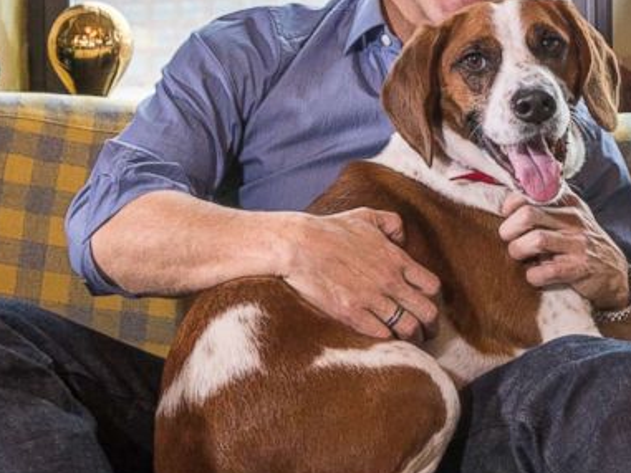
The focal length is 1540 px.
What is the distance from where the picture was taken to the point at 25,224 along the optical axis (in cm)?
257

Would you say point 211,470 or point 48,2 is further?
point 48,2

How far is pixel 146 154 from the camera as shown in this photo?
207 centimetres

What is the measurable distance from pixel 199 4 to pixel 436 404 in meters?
2.15

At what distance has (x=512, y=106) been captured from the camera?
177cm

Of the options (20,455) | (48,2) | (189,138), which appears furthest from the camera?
(48,2)

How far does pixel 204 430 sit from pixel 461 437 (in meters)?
0.33

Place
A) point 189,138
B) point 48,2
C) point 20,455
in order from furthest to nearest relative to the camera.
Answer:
point 48,2 > point 189,138 > point 20,455

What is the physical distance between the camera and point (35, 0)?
12.1 ft

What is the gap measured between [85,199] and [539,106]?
638 millimetres

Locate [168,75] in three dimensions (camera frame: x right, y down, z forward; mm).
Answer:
(-205, -227, 2185)

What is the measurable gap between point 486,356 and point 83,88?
1.60 metres

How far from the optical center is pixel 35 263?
8.37ft

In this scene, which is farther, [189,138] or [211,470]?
[189,138]

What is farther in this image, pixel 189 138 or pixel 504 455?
pixel 189 138

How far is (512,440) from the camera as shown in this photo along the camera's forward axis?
1.76 m

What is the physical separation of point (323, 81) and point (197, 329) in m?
0.57

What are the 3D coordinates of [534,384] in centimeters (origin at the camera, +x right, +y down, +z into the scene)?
(25, 17, 173)

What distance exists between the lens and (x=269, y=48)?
87.8 inches

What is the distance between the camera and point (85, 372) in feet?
6.18

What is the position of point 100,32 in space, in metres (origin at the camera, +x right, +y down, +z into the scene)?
(-0.44, -0.42, 3.21)

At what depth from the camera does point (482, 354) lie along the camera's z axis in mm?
1863

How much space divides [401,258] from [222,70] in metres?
0.53
